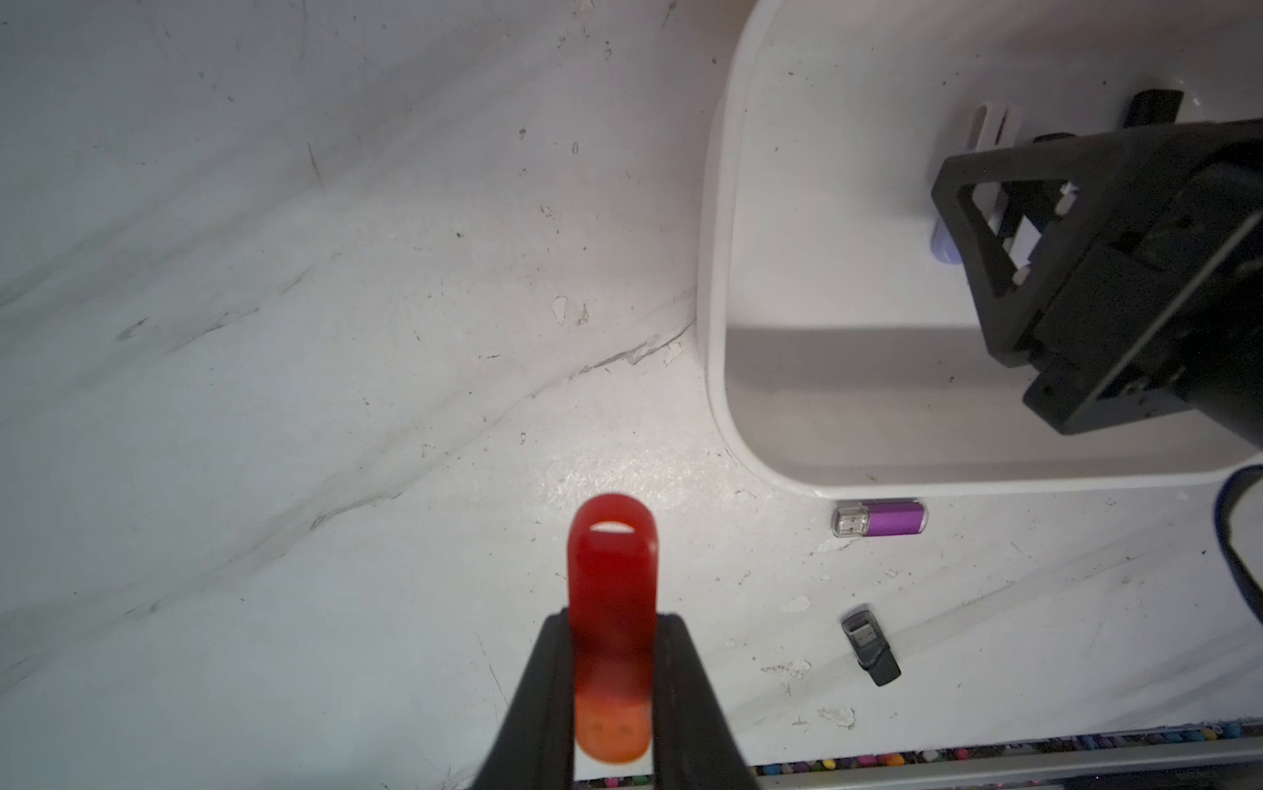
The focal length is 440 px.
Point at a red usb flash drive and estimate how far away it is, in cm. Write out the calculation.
Pixel: (612, 550)
Edges: (571, 628), (655, 628)
Span in the image = 655 - 571 = 84 px
True span ≈ 1.6 cm
Depth = focal length * true span / span in the image = 440 * 1.6 / 84 = 8.4 cm
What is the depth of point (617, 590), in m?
0.081
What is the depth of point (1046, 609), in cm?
27.9
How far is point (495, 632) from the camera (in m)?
0.251
